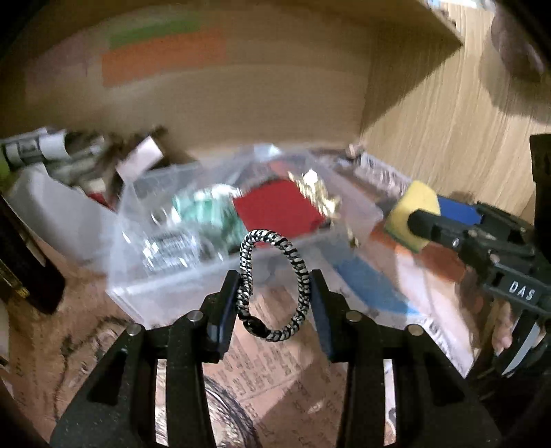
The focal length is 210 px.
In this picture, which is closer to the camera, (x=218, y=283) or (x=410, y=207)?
(x=410, y=207)

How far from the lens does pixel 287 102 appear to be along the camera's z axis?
35.2 cm

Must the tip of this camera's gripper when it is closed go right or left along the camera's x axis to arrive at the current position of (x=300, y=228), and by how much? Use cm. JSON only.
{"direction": "right", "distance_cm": 2.4}

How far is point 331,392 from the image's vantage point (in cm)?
12.7

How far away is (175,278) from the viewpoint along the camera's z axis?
0.418ft

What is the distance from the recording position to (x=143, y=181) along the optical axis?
21.9 centimetres

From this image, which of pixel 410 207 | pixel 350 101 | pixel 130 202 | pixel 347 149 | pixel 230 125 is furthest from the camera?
pixel 347 149

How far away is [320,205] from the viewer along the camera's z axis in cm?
20.1

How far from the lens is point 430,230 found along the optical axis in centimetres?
11.3

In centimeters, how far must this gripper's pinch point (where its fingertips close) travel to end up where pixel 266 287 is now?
7.3

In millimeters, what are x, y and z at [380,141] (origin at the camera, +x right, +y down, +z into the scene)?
(234, -183, 405)

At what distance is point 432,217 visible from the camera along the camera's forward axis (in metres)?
0.11

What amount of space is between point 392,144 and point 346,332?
431mm

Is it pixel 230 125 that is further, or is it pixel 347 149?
pixel 347 149

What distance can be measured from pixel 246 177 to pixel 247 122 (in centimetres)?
13.6

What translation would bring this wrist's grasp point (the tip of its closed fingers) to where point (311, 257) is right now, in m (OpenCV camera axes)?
(0.034, -0.004, 0.060)

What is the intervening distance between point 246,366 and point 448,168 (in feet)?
1.35

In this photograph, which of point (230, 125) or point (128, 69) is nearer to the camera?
point (128, 69)

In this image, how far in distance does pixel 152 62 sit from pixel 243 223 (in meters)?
0.29

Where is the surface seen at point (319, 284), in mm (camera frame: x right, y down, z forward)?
(22, 30, 102)

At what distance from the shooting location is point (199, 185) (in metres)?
0.26

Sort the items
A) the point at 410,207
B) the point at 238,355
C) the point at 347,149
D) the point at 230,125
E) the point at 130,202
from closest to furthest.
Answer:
the point at 410,207
the point at 238,355
the point at 130,202
the point at 230,125
the point at 347,149

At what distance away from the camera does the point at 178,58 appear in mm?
225

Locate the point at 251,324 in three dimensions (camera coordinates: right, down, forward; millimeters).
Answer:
(-12, 49, 95)

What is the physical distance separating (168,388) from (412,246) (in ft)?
0.53

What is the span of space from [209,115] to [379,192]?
1.120 feet

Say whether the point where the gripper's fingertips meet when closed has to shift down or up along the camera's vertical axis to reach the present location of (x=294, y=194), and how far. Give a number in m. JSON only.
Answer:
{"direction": "up", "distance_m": 0.064}
